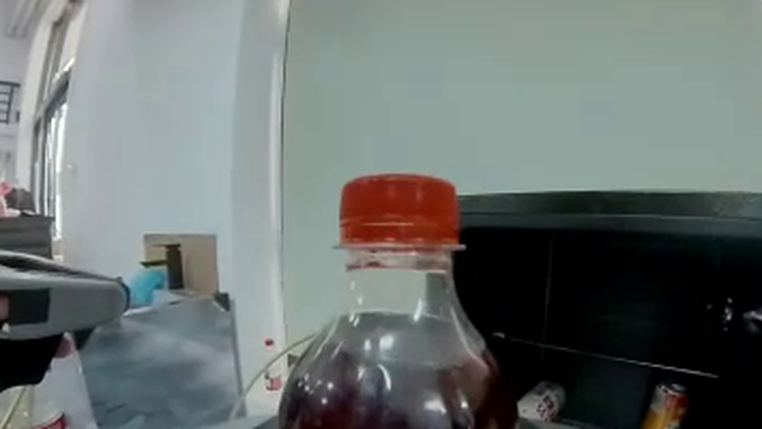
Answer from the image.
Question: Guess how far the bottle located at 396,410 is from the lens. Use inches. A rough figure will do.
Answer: 3 inches.

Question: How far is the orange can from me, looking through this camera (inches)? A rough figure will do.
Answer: 15 inches.

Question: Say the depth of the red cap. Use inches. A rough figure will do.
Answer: 3 inches.

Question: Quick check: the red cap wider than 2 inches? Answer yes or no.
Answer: No.

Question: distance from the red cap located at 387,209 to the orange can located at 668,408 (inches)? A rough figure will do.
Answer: 23 inches.

